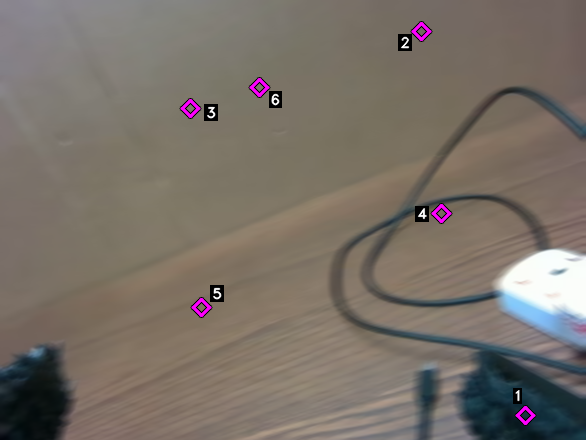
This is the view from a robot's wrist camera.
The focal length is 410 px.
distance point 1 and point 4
418 millimeters.
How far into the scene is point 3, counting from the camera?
579 millimeters.
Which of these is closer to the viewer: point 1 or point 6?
Point 1.
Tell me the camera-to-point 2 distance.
558 millimeters.
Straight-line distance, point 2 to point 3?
333 millimeters.
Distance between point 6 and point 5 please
308 millimeters.
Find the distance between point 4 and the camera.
476 millimeters.
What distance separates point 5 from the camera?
492 millimeters.
